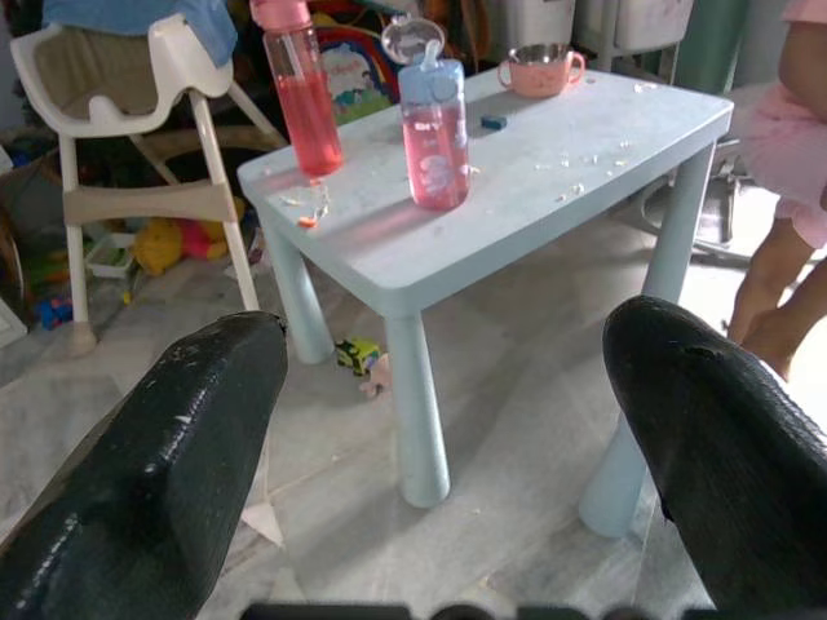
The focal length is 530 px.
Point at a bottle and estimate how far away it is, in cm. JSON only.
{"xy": [291, 44], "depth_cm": 73.5}
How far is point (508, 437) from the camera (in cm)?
96.0
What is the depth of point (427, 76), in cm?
60.8
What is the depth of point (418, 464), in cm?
81.4
